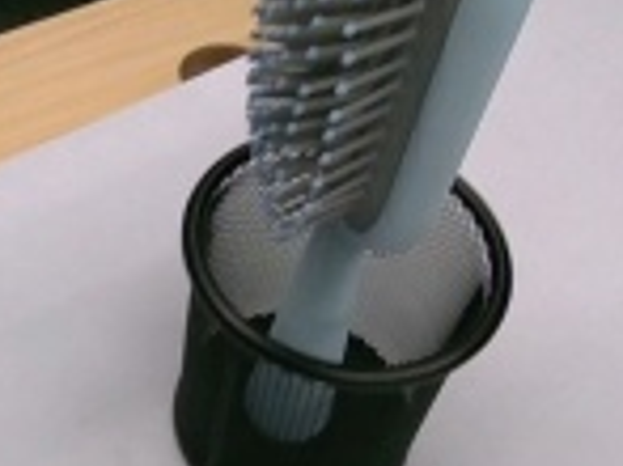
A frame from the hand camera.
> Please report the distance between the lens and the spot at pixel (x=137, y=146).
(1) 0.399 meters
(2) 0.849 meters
(1)
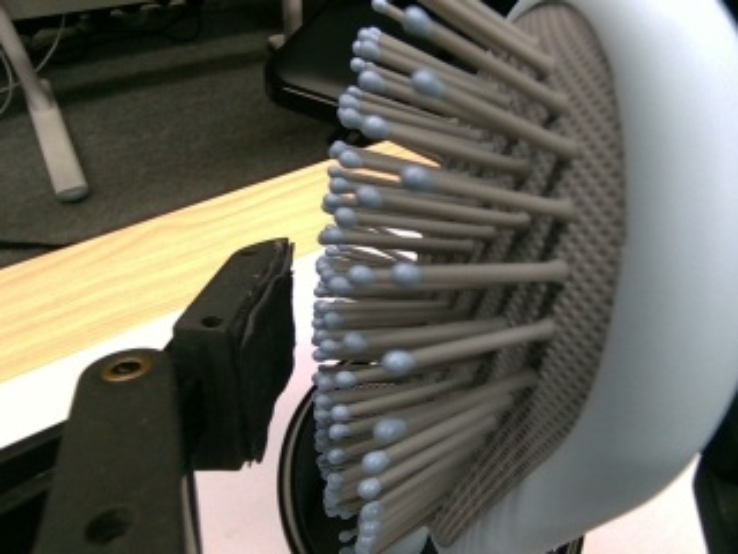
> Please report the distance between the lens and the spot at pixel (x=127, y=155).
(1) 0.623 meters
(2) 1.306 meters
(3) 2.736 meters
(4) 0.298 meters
(2)
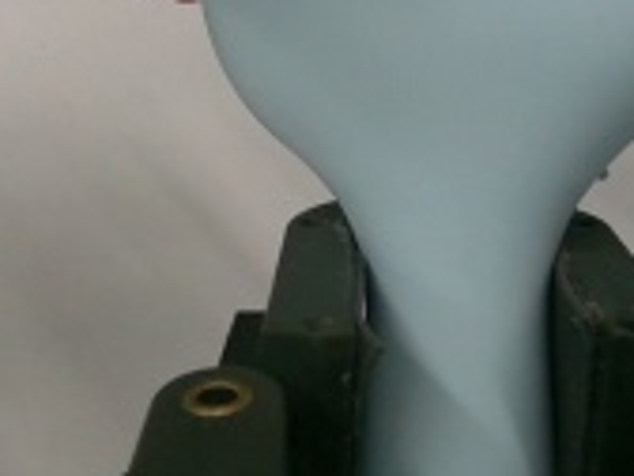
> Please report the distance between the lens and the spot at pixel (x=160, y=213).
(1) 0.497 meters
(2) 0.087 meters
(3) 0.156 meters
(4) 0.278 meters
(4)
